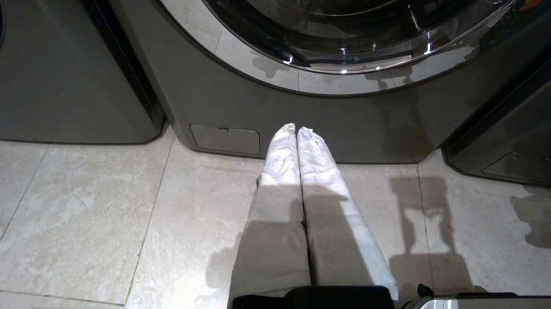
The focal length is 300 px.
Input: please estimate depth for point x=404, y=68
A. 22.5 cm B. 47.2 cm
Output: B. 47.2 cm
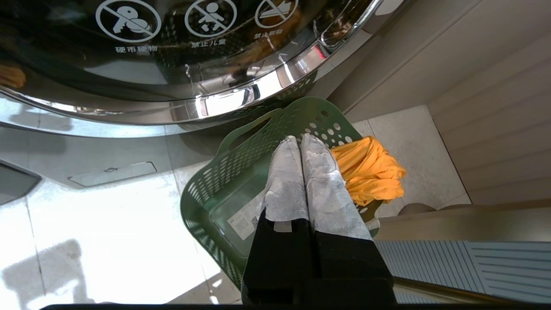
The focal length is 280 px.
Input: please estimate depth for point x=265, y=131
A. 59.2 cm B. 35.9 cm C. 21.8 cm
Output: A. 59.2 cm
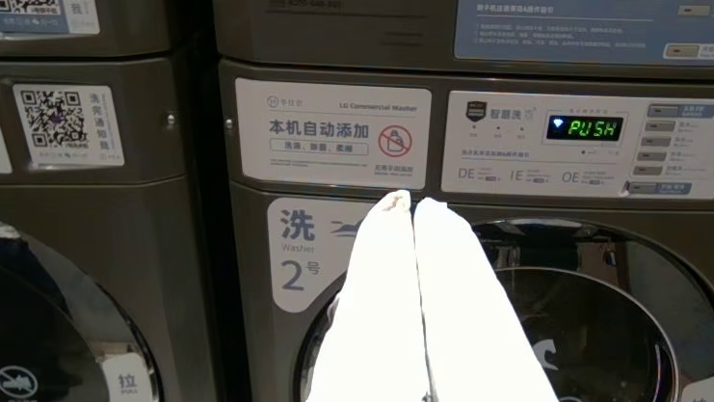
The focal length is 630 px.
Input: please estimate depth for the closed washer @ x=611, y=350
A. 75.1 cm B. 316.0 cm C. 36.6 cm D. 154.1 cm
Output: A. 75.1 cm
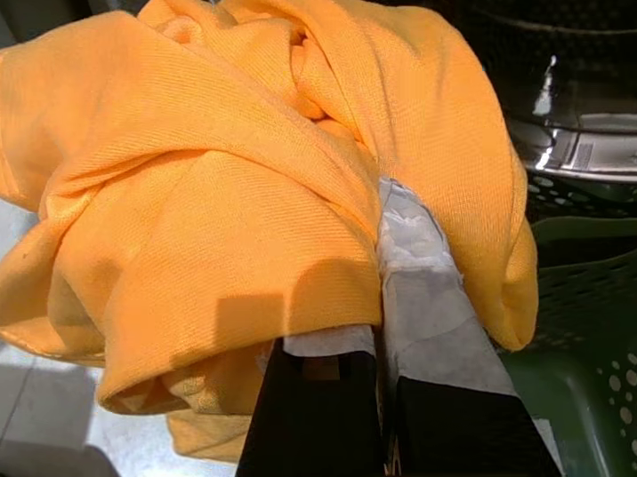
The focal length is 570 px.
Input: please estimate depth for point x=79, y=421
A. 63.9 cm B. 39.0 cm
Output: A. 63.9 cm
